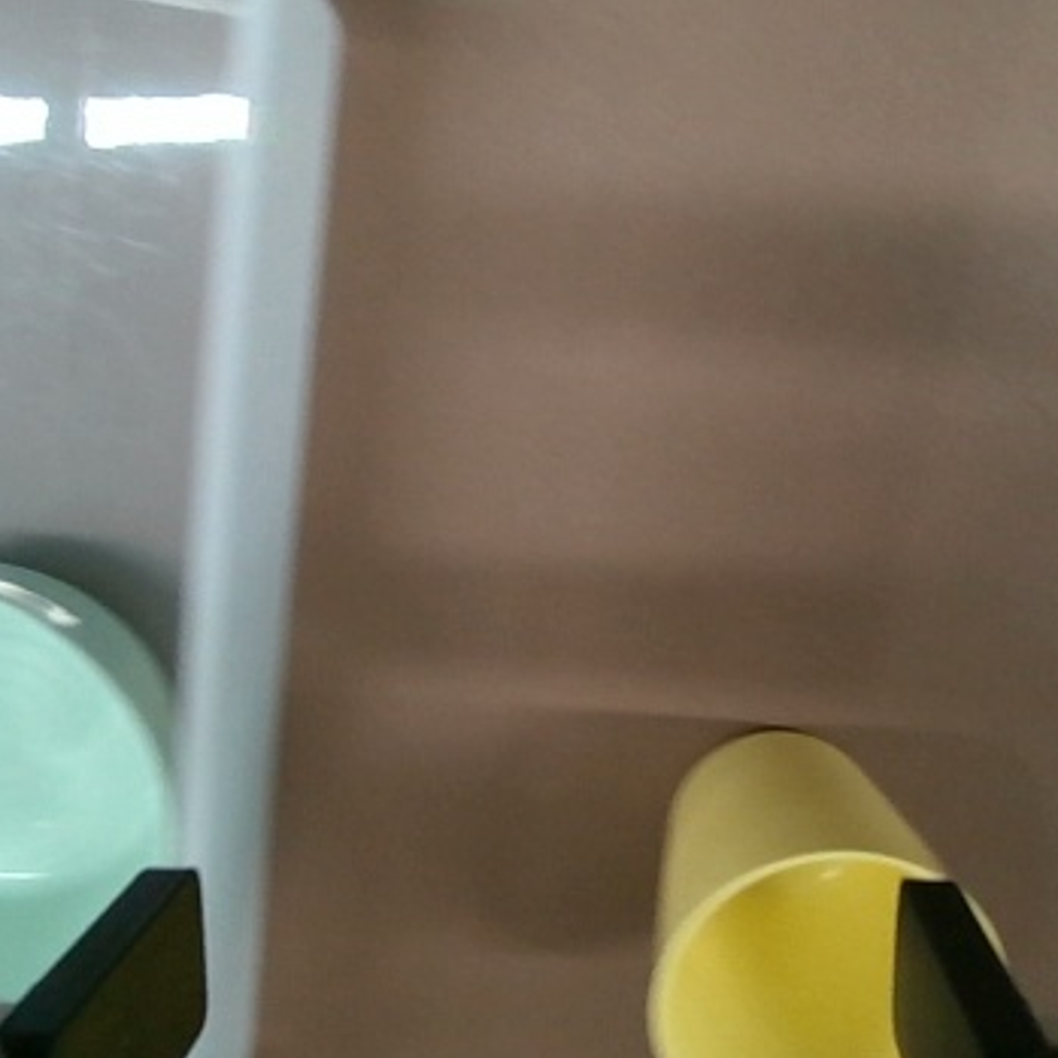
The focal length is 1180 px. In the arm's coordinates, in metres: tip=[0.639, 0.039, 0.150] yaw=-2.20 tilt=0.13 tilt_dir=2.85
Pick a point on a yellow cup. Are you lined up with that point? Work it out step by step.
Yellow cup: pixel (798, 971)
Where the gripper would land: (565, 614)
Error right in the image ≈ 0.060 m
Error up in the image ≈ -0.095 m
Image right, in the arm's axes = (cos(yaw), sin(yaw)) = (cos(-2.20), sin(-2.20)) = (-0.589, -0.808)
Image up, in the arm's axes = (-sin(yaw), cos(yaw)) = (0.808, -0.589)
Move = error right * image right + error up * image up = 0.060 * (-0.589, -0.808) + (-0.095) * (0.808, -0.589) = (-0.112, 0.007) m
New position = tip + move = (0.639, 0.039) + (-0.112, 0.007) = (0.527, 0.046) m
Distance to move = sqrt((-0.112)^2 + 0.007^2) = 0.112 m
Lined up (within 0.02 m)? 0.112 >= 0.02, so no
